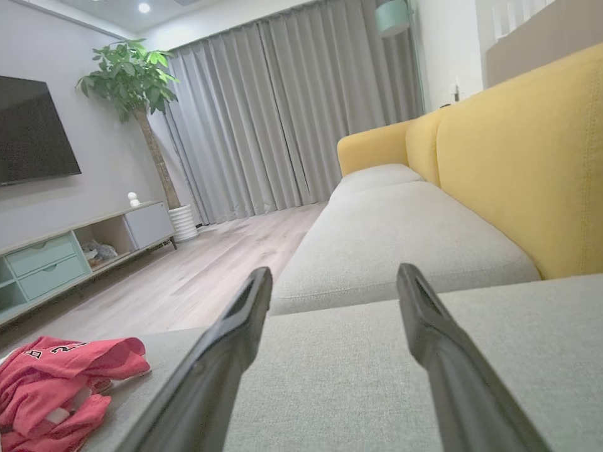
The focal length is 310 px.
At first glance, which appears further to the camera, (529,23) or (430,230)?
(529,23)

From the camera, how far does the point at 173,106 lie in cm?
396.2

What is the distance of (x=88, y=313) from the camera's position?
6.464ft

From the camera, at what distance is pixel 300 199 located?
3.95 meters

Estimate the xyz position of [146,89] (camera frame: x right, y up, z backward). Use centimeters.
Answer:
(-149.4, 132.0, -323.5)

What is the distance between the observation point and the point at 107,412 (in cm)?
35.3

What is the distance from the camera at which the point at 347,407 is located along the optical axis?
0.867ft

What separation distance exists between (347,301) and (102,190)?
3044mm

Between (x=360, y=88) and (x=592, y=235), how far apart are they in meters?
3.41

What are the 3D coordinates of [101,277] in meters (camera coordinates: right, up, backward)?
(-1.728, -0.455, -2.795)

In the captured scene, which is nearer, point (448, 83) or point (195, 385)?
point (195, 385)

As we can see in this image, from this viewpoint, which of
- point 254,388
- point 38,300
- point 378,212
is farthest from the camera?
point 38,300

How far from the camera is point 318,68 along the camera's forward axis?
11.621 feet

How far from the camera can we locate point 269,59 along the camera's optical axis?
3.62 metres

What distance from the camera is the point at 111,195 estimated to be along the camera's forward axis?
3.05 meters

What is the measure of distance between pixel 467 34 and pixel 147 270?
275.9 centimetres

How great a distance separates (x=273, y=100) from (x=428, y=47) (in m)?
1.76

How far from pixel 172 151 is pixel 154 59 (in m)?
1.09

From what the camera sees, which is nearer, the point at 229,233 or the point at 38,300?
the point at 38,300

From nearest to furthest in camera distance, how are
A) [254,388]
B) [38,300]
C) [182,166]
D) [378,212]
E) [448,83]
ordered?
[254,388] → [378,212] → [38,300] → [448,83] → [182,166]

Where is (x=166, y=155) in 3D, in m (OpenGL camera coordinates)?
(-1.607, 0.835, -3.931)

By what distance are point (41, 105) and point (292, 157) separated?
2283 millimetres

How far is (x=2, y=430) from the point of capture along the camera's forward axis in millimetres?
306
